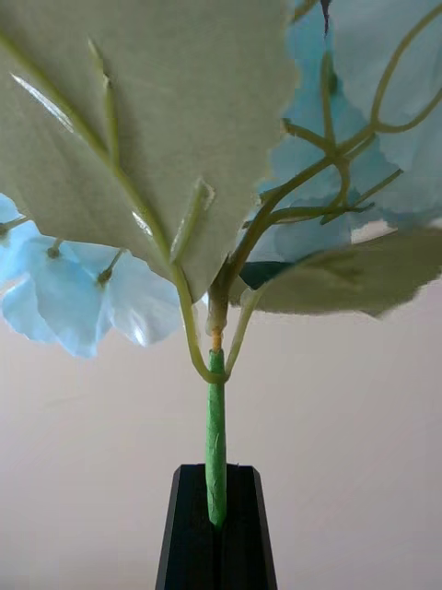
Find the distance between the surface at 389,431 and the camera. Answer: That's 8.9 inches.
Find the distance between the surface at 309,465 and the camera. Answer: That's 9.0 inches.
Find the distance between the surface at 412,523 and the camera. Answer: That's 8.4 inches.
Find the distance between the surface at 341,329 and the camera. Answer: That's 9.7 inches.
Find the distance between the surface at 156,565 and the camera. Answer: That's 8.8 inches.
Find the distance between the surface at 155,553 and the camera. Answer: That's 8.9 inches.
